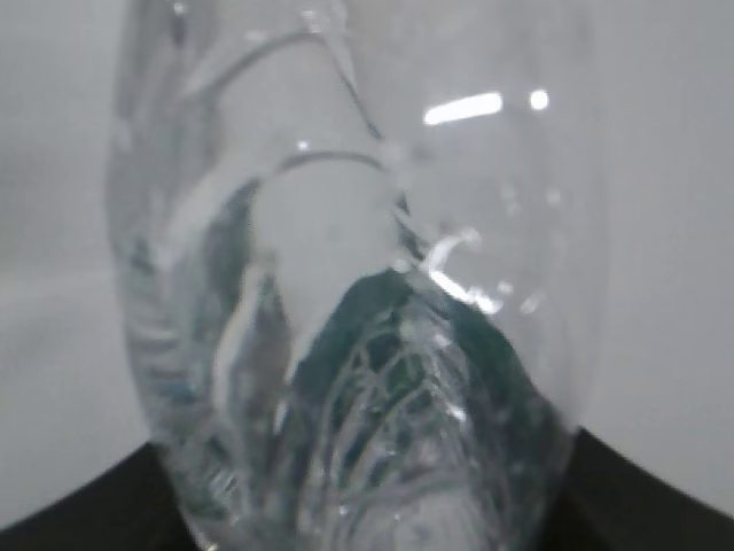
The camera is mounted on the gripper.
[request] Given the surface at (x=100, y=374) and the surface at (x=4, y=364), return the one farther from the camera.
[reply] The surface at (x=100, y=374)
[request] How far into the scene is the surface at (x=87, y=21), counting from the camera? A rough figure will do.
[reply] 20 cm
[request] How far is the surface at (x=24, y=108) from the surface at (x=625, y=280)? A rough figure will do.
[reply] 40 cm
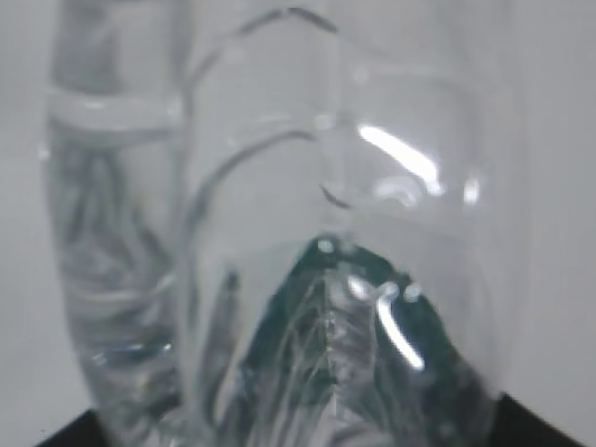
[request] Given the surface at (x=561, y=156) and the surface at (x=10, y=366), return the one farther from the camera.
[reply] The surface at (x=561, y=156)
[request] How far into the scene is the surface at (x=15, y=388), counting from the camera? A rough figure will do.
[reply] 21 cm
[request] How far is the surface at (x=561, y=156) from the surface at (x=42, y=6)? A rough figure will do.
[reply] 30 cm
